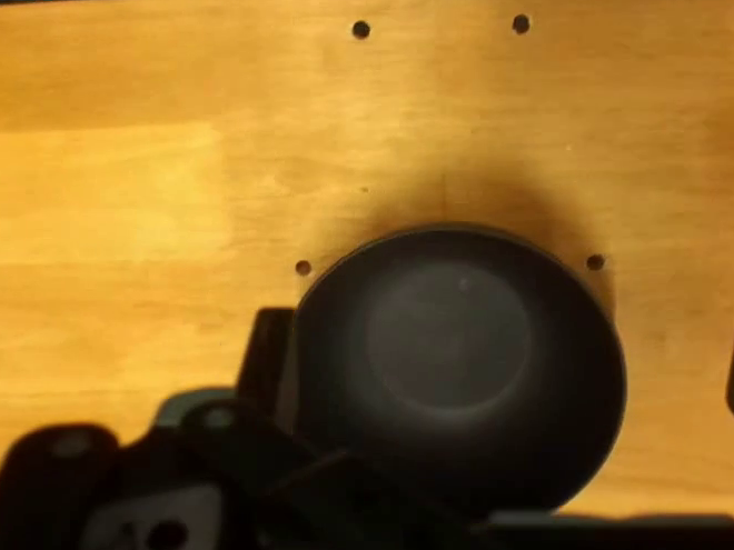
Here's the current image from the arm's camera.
Q1. Estimate the distance between the camera and point (185,486).
A1. Point (185,486) appears at a camera distance of 4.4 inches.

Q2. Locate a bowl and estimate the distance from the camera (inches).
A2. (447,337), 18.3 inches

